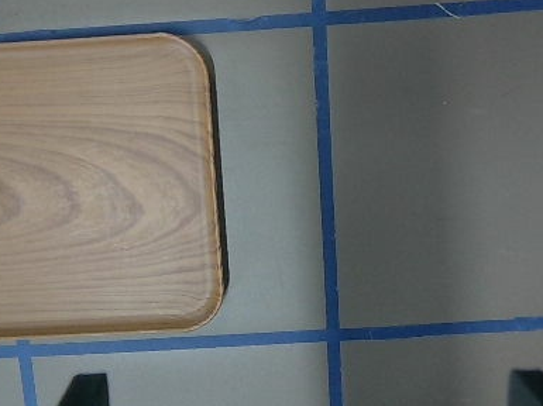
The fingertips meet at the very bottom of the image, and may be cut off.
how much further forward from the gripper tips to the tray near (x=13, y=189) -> 33.2cm.
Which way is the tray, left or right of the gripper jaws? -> Left.
